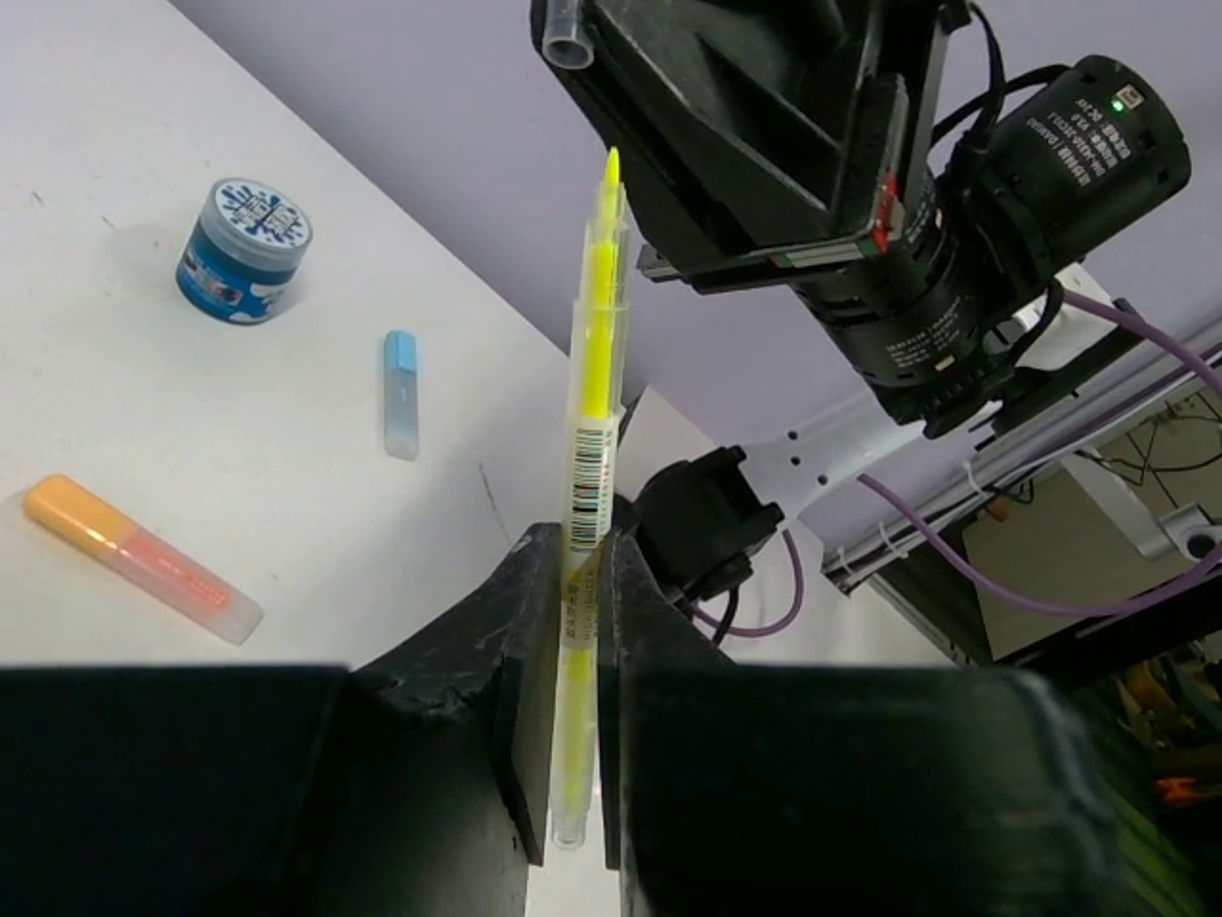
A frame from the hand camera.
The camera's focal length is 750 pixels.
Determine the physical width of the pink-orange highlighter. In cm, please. 2.3
